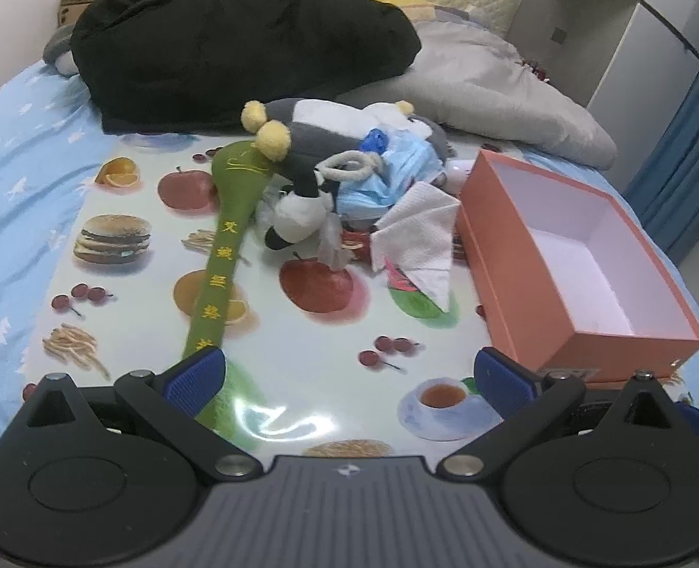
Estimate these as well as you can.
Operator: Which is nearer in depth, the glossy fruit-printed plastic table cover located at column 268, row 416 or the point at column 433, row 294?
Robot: The glossy fruit-printed plastic table cover located at column 268, row 416.
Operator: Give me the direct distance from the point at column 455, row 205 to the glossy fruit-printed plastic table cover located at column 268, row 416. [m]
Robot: Around 0.319 meters.
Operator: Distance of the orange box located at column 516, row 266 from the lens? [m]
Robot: Around 0.416 meters.
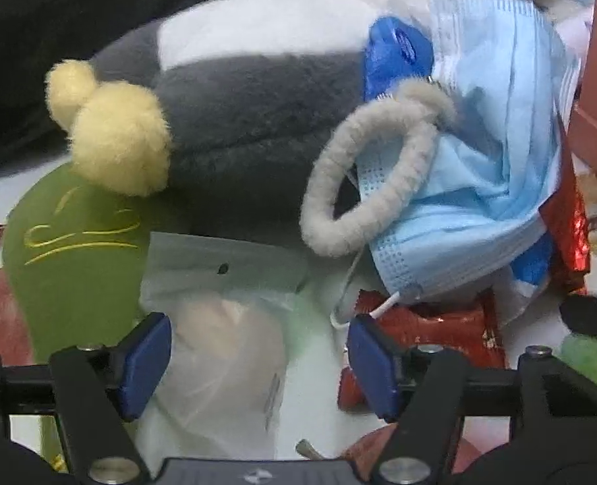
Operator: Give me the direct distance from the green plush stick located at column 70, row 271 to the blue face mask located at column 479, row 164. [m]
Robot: Around 0.177 meters.
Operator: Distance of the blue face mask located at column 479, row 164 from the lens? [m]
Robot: Around 0.198 meters.
